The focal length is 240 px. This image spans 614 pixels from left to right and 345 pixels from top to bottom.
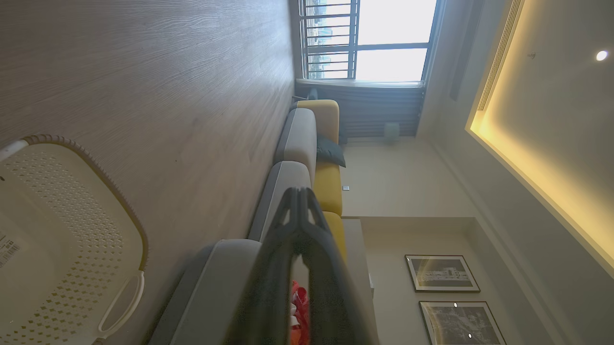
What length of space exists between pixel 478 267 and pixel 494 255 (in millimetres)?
265

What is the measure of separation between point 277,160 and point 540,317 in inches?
104.84

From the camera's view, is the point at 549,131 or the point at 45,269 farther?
the point at 549,131

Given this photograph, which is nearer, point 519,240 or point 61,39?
point 61,39

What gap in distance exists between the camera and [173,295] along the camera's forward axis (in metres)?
0.660

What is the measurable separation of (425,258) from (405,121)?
2.429 meters

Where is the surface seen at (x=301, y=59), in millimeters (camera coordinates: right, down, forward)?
(-42, -1644, 3640)

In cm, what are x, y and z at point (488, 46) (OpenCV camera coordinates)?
(243.6, -157.5, 300.0)

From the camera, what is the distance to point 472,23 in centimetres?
327.5

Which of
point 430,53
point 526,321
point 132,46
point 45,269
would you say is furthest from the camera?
point 430,53

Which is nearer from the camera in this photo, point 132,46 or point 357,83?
point 132,46

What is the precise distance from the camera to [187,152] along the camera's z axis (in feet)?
2.749

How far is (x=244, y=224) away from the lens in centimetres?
140.4

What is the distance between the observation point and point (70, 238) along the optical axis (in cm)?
41.7

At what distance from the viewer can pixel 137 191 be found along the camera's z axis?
609 millimetres

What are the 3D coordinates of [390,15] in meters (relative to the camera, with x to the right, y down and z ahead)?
(1.365, -2.373, 3.656)

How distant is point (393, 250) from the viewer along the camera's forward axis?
2804 mm

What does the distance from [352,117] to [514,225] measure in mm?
2681

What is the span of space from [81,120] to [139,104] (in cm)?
17.0

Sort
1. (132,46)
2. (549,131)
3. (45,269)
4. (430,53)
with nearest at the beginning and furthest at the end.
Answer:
(45,269), (132,46), (549,131), (430,53)

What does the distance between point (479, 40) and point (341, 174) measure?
268.4cm

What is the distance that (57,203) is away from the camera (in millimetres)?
374

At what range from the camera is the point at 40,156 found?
30.5 centimetres
